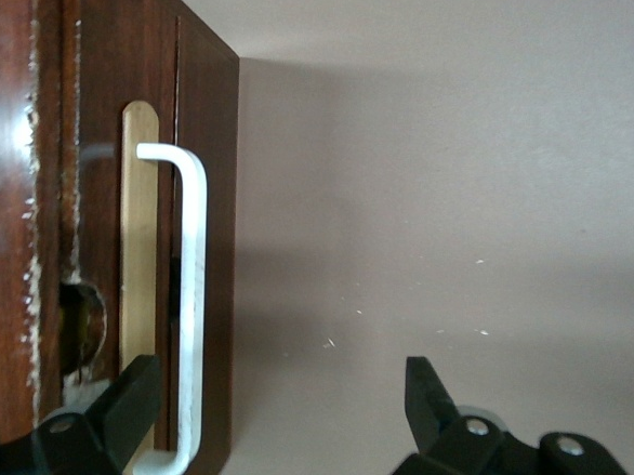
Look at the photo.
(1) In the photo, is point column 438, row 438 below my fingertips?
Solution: yes
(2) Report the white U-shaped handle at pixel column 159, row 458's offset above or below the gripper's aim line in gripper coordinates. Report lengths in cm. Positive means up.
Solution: -5.9
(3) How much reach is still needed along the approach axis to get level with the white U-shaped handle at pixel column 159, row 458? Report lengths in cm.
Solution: 3.6
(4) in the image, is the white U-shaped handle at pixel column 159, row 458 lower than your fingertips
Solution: yes
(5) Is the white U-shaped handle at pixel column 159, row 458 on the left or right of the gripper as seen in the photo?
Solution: left
